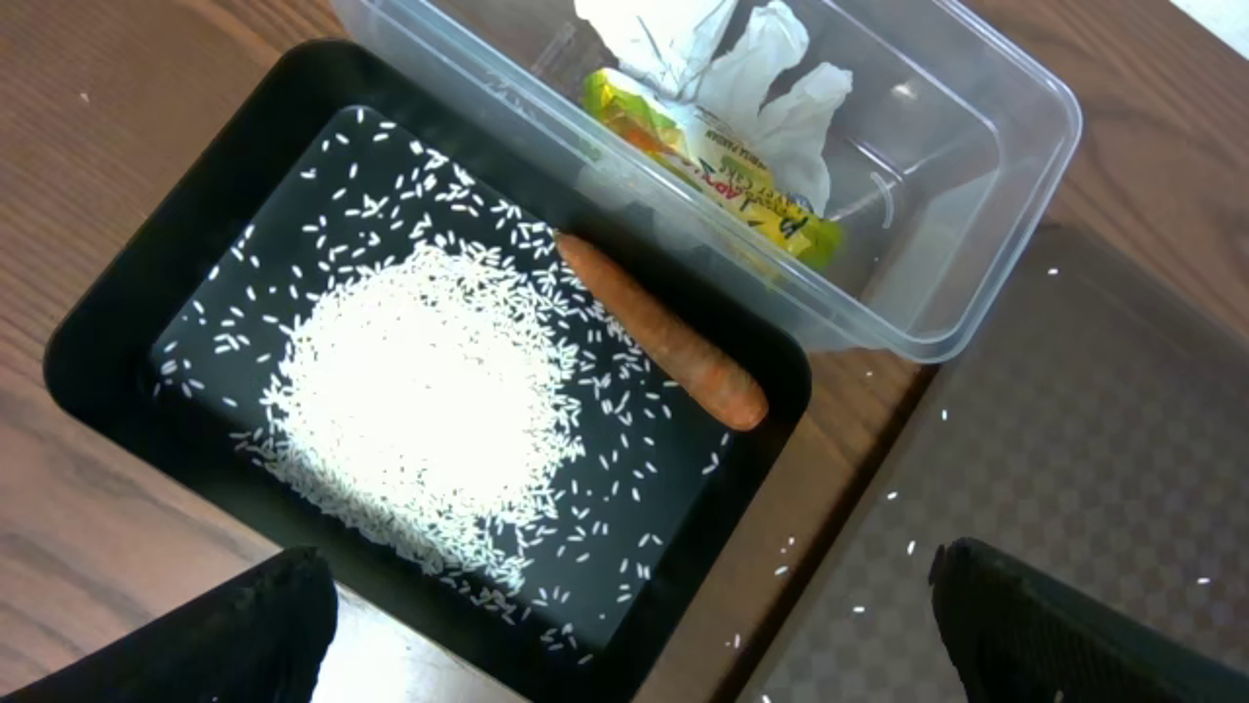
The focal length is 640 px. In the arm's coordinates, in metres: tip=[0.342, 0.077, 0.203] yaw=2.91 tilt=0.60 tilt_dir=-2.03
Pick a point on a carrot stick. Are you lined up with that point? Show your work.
Carrot stick: pixel (699, 368)
Where the gripper would land if lowered vertically: (556, 479)
Offset right in the picture: about 0.063 m
Offset up in the picture: about 0.052 m
Picture right, in the arm's axes = (cos(yaw), sin(yaw)) = (cos(2.91), sin(2.91)) = (-0.973, 0.230)
Picture up, in the arm's axes = (-sin(yaw), cos(yaw)) = (-0.230, -0.973)
Move = offset right * picture right + offset up * picture up = 0.063 * (-0.973, 0.230) + 0.052 * (-0.230, -0.973) = (-0.073, -0.036) m
Goal = tip + move = (0.342, 0.077) + (-0.073, -0.036) = (0.269, 0.041) m
Length of the move = sqrt((-0.073)^2 + (-0.036)^2) = 0.081 m
Lined up (within 0.02 m)? 0.081 >= 0.02, so no
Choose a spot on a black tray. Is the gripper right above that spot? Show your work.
Black tray: pixel (237, 192)
Where the gripper would land if lowered vertically: (556, 479)
Offset right in the picture: about -0.147 m
Offset up in the picture: about 0.127 m
Picture right, in the arm's axes = (cos(yaw), sin(yaw)) = (cos(2.91), sin(2.91)) = (-0.973, 0.230)
Picture up, in the arm's axes = (-sin(yaw), cos(yaw)) = (-0.230, -0.973)
Move = offset right * picture right + offset up * picture up = -0.147 * (-0.973, 0.230) + 0.127 * (-0.230, -0.973) = (0.114, -0.157) m
Goal = tip + move = (0.342, 0.077) + (0.114, -0.157) = (0.456, -0.080) m
Length of the move = sqrt(0.114^2 + (-0.157)^2) = 0.194 m
Lined up (within 0.02 m)? 0.194 >= 0.02, so no
